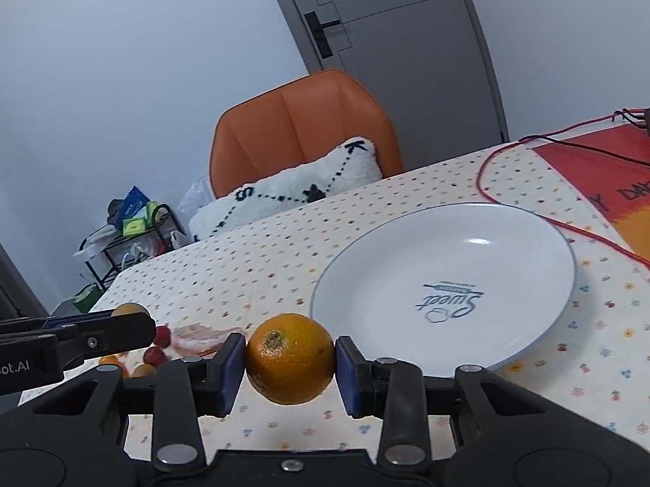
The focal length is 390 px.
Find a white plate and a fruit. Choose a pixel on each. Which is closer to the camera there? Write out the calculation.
White plate: at (441, 288), depth ≈ 30.5 cm
Fruit: at (291, 358), depth ≈ 12.3 cm
Comparison: 12.3 < 30.5
Closer to the camera: fruit
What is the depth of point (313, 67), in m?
1.701
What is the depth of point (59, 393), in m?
0.072
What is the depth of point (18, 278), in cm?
234.9
